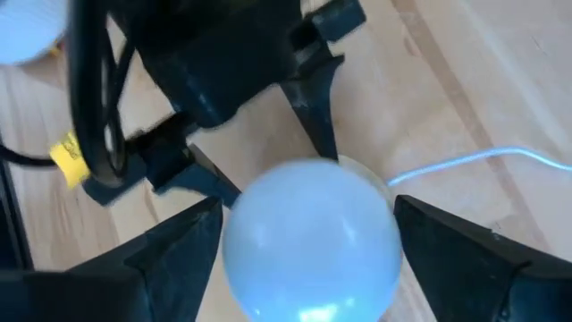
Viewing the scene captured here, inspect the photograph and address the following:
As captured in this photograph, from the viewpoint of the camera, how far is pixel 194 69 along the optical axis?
106 mm

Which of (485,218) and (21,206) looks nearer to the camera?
(485,218)

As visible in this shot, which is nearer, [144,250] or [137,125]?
[144,250]

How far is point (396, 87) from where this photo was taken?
0.764 feet

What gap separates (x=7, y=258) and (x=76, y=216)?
0.089 metres

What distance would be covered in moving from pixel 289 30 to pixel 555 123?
217 mm

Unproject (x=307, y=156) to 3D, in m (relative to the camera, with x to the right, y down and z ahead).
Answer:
(0.016, -0.005, 0.242)

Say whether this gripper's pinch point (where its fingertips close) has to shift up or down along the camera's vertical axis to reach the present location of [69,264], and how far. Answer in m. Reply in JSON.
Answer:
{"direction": "down", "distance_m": 0.080}

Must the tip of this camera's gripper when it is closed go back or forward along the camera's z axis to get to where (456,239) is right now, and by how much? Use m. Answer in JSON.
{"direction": "back", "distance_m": 0.035}

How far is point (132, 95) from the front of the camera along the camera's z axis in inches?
11.18

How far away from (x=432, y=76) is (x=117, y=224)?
0.305 metres

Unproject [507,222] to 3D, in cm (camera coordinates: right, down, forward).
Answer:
(16.3, 4.4, 21.2)

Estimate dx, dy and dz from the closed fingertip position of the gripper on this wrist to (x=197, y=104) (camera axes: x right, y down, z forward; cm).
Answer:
(-4.6, -4.1, 0.3)

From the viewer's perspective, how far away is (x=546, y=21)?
0.707 feet

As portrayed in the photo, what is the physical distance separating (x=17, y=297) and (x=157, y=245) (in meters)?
0.031

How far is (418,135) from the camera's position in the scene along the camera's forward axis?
0.741ft

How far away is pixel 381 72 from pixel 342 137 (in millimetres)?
61

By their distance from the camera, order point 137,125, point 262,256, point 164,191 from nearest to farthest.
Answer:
point 262,256 → point 164,191 → point 137,125

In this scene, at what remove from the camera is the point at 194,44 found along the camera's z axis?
0.104 meters

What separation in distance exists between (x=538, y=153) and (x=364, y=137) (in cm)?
12.6

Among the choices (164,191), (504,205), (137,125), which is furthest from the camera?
(137,125)

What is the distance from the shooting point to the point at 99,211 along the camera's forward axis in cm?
27.6

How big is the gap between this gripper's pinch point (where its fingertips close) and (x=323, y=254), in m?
0.017

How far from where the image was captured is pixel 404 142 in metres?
0.227

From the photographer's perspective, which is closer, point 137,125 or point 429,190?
point 429,190

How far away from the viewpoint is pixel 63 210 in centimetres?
28.5

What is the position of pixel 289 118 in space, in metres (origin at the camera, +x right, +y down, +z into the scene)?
(0.001, -0.038, 0.248)
